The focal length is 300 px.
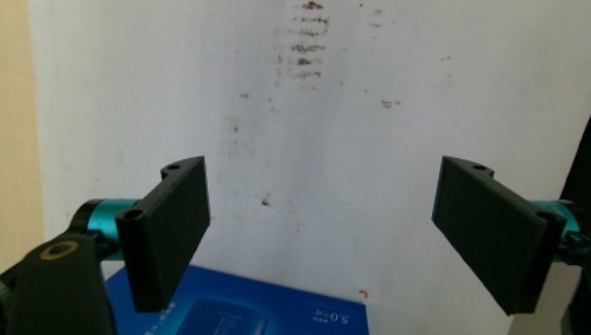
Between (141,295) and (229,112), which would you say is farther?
(229,112)

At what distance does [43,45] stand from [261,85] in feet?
0.707

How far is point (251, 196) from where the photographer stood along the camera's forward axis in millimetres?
297

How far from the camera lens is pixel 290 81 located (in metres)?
0.268

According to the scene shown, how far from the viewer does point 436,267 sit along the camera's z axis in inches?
11.49

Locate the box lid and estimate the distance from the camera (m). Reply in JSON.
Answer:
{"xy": [265, 314], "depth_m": 0.276}

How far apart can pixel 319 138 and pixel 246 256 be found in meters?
0.143

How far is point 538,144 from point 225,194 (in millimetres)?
285

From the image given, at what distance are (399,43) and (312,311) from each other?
0.254 metres

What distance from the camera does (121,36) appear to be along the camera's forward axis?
0.907ft

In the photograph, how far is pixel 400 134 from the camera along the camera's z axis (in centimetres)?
26.8

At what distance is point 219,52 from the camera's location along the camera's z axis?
0.885 feet

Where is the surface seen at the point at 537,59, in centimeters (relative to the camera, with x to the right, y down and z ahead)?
(19.5, -8.7, 24.2)

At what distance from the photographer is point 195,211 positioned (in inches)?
3.75

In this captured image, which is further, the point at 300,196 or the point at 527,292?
the point at 300,196

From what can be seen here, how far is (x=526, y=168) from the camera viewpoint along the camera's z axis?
261 mm

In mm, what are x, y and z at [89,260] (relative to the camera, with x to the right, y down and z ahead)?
(-41, 19, 60)

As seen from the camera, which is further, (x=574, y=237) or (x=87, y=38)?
(x=87, y=38)
